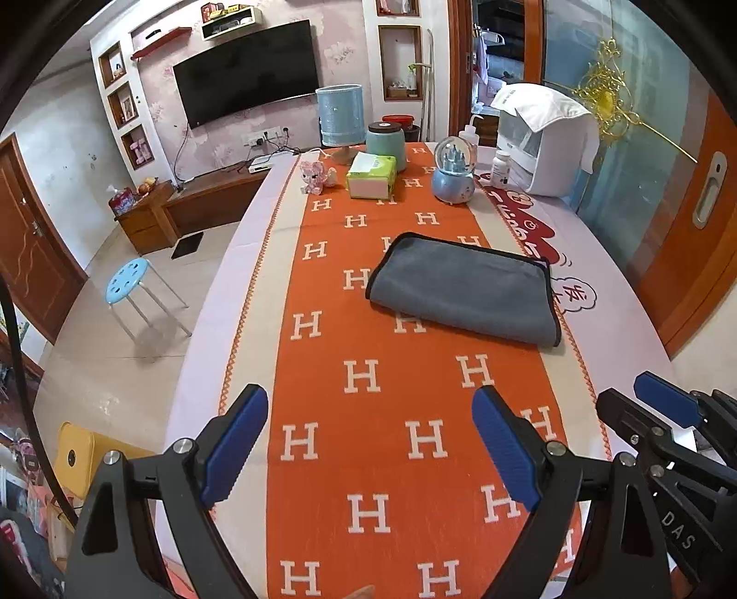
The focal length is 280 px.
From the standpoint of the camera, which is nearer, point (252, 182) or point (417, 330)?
point (417, 330)

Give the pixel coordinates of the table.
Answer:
(613,295)

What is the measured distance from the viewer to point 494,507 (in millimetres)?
237

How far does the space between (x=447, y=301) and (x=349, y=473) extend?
26.8 cm

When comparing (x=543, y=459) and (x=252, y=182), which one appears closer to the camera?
(x=543, y=459)

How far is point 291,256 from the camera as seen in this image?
1.709 feet

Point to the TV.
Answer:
(249, 69)

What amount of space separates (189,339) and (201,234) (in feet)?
3.593

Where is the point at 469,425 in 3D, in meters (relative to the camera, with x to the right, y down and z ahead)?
(0.122, 0.136, 0.304)

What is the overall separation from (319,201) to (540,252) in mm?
513

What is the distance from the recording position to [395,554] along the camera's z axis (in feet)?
0.711

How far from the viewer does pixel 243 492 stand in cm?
26.7

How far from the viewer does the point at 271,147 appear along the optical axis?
1922 mm

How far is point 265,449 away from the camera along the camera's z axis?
302 mm

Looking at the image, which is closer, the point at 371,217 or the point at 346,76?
the point at 371,217

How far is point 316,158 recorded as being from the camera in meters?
0.844

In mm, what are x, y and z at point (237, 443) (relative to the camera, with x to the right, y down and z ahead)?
(-45, 46, 83)

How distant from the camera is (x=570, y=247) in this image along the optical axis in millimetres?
495

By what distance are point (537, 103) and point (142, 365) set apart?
2.082 metres
